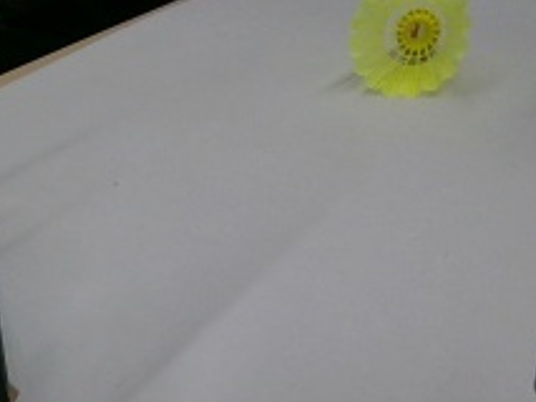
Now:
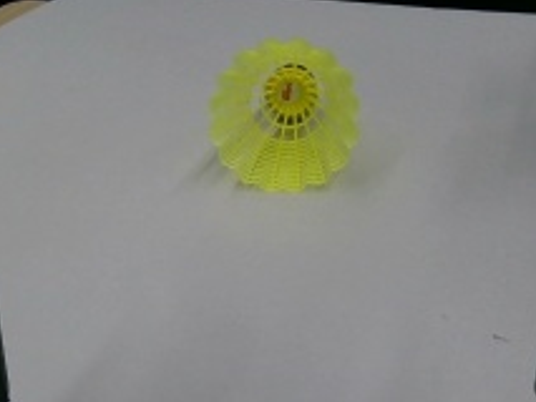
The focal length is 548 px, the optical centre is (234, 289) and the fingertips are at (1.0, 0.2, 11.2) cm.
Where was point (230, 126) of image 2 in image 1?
[366, 46]
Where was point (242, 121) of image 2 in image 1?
[376, 45]
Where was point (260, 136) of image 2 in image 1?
[389, 62]
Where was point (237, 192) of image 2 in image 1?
[365, 96]
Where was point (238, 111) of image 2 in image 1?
[374, 37]
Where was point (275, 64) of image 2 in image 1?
[408, 6]
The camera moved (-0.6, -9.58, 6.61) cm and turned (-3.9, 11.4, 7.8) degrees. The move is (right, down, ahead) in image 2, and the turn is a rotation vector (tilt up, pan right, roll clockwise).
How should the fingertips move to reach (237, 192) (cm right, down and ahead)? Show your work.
Match in image 1: (365, 96)
Lens distortion: small
Corrected for the turn = (365, 96) rotated by (3.9, -11.4, -7.8) degrees = (226, 49)
Shift in y = 49 − 192 = -143 px
Pixels from centre = 49 − 289 = -240 px
Depth = (focal length × move down − pixels from centre × move ahead) / shift = (548 × (-9.58) − (-240) × 6.61) / (-143) = (-5249.84 − (-1586.4)) / (-143) = -3663.44 / (-143) = 25.6 cm
Right of the camera = (x − centre x) × depth / focal length = (237 − 234) × 25.6 / 548 = 0.1 cm
Down from the camera = (y − centre y) × depth / focal length = (192 − 289) × 25.6 / 548 = -4.5 cm
Offset = (right, down, depth) − fingertips = (0.1, -4.5, 25.6) − (1.0, 0.2, 11.2) = (-0.9, -4.7, 14.4) cm
Would the fingertips close on that exact spot? no
